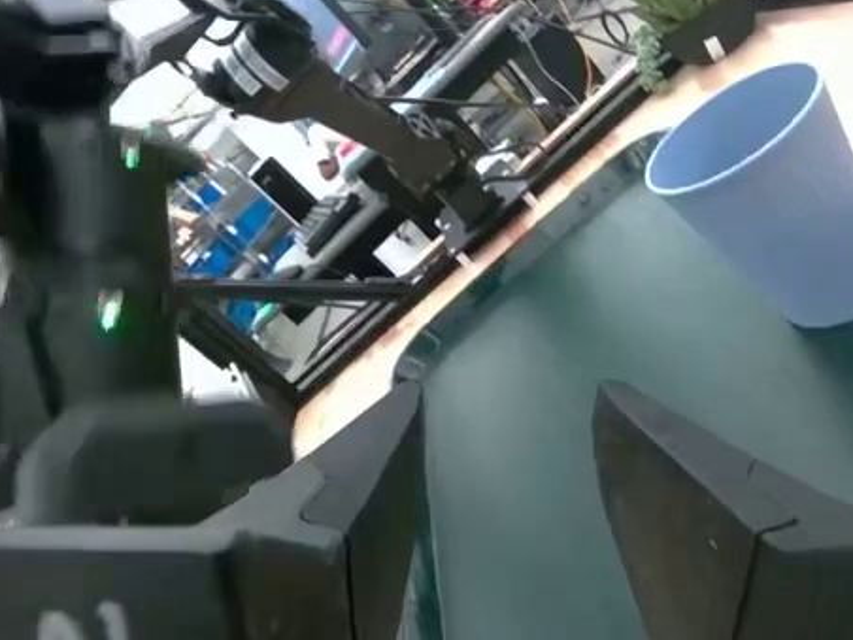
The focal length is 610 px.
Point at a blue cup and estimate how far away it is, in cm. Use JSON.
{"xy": [786, 185], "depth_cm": 24.8}
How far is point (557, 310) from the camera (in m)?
0.522
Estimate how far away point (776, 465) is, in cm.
26.9
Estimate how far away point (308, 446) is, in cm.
75.9
